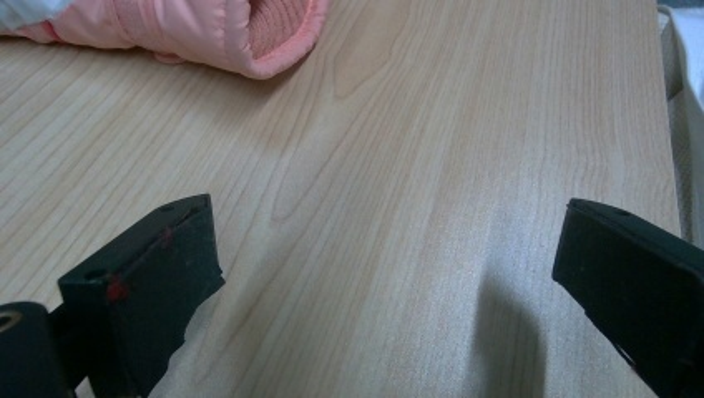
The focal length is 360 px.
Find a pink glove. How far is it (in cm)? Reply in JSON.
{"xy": [248, 37], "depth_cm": 12.6}
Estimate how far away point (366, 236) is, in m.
0.116
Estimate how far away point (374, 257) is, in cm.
11.2
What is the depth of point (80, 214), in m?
0.119
